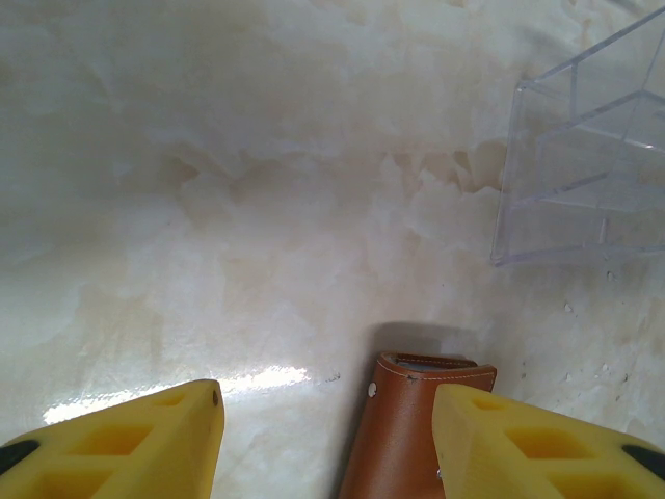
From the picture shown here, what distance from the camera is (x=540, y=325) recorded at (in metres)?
0.257

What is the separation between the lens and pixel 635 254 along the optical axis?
302 millimetres

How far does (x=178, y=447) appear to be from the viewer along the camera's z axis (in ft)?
0.221

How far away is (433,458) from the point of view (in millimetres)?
190

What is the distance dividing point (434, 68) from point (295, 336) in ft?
0.440

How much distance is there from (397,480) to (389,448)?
0.018m

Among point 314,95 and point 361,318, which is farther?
point 361,318

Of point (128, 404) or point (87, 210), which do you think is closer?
point (128, 404)

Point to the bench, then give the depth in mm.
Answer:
[260, 208], 155 mm

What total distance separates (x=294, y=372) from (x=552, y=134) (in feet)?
0.637

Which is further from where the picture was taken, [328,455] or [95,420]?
[328,455]

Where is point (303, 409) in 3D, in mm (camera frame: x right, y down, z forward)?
(-10, 69, 180)

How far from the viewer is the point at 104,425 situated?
0.070 metres

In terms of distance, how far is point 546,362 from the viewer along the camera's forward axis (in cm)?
26.8

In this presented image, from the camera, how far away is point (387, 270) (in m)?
0.189

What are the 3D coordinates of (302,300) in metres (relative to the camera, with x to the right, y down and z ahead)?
(-0.009, 0.020, 0.170)

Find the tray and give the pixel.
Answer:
(592,166)

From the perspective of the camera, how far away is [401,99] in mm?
178

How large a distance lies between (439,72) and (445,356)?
142 mm
